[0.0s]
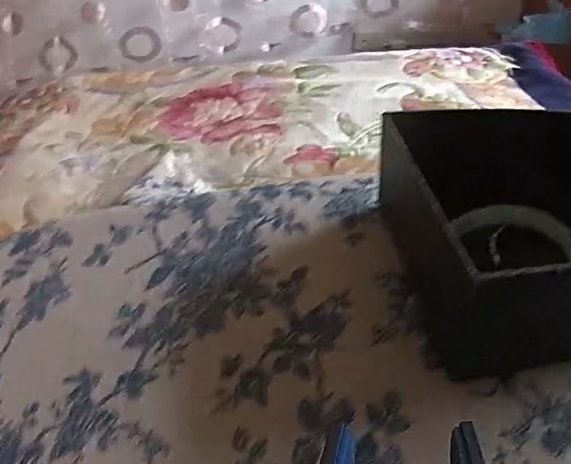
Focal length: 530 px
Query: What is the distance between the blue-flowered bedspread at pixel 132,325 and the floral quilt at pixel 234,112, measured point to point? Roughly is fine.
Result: Straight-line distance, the blue-flowered bedspread at pixel 132,325 to the floral quilt at pixel 234,112: 922 mm.
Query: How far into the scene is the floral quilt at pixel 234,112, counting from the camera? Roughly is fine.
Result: In this image, the depth of the floral quilt at pixel 234,112 is roughly 1104 mm.
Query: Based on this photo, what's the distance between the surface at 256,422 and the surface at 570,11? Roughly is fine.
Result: A straight line from the surface at 256,422 to the surface at 570,11 would be 1984 mm long.
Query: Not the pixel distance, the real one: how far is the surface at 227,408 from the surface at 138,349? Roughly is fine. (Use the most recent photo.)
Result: The surface at 138,349 lies at a distance from the surface at 227,408 of about 54 mm.
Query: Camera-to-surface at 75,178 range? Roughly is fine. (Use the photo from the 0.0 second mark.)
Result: In camera coordinates, the surface at 75,178 has a depth of 918 mm.
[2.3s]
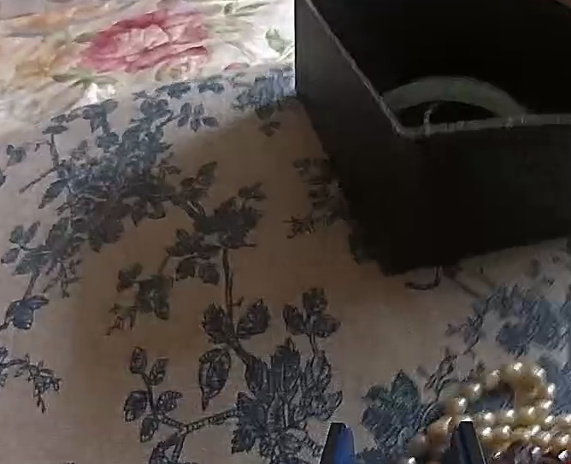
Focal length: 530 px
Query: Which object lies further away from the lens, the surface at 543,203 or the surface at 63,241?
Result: Comparing the surface at 63,241 and the surface at 543,203, the more distant object is the surface at 63,241.
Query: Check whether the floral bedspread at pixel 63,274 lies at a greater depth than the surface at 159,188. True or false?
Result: false
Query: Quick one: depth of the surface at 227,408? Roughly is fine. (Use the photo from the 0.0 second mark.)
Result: The surface at 227,408 sits 191 mm from the camera.
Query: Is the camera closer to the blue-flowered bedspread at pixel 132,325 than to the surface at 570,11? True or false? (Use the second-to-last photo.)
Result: true
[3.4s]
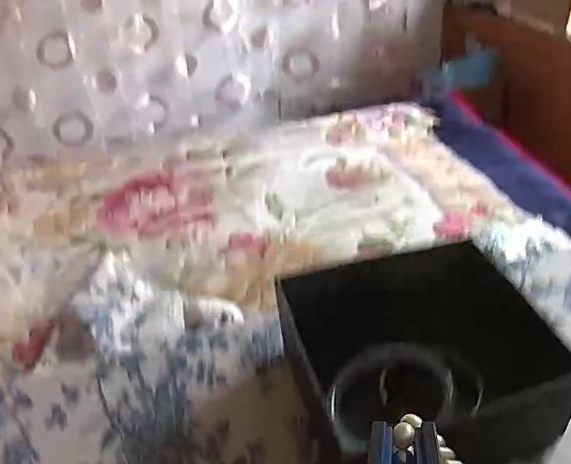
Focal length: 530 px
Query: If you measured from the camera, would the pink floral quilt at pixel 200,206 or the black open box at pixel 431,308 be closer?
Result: Of the two, the pink floral quilt at pixel 200,206 and the black open box at pixel 431,308, the one nearest the camera is the black open box.
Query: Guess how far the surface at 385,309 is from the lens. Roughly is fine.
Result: Seen from the camera, the surface at 385,309 lies at a depth of 315 mm.
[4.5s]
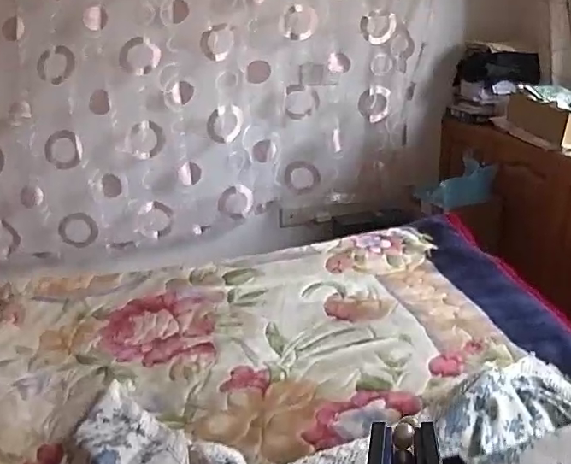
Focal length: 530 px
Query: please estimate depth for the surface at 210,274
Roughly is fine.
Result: The distance from the camera to the surface at 210,274 is 1360 mm.
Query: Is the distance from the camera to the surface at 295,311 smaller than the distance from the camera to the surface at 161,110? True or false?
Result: true
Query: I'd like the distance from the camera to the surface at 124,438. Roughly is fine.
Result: From where the picture was taken, the surface at 124,438 is about 772 mm away.
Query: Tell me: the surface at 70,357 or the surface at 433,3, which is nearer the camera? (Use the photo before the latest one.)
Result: Comparing the surface at 70,357 and the surface at 433,3, the smaller distance from the camera belongs to the surface at 70,357.
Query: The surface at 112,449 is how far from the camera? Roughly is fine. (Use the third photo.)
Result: Along the camera's viewing axis, the surface at 112,449 is 272 mm out.
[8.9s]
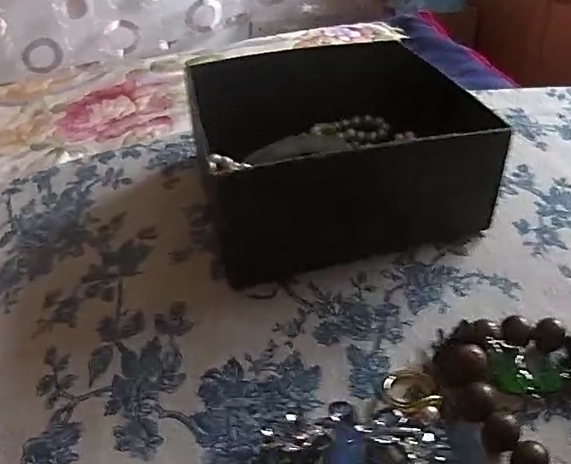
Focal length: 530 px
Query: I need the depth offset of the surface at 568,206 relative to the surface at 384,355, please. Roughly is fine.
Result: Depth-wise, the surface at 568,206 exceeds the surface at 384,355 by 68 mm.
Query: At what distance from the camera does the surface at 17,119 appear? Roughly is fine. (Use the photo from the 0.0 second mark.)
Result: Along the camera's viewing axis, the surface at 17,119 is 1114 mm out.
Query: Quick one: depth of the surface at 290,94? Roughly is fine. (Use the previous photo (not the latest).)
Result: The distance from the camera to the surface at 290,94 is 2058 mm.
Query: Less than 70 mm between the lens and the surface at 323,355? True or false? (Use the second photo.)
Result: false
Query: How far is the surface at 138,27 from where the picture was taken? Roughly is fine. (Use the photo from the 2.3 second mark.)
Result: The distance between the lens and the surface at 138,27 is 1060 mm.
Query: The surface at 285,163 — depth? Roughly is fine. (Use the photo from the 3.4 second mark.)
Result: The distance from the camera to the surface at 285,163 is 1251 mm.
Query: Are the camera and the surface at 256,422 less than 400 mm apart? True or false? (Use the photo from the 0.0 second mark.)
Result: true
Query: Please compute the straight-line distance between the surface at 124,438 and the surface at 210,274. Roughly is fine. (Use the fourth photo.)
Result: The distance separating the surface at 124,438 and the surface at 210,274 is roughly 628 mm.
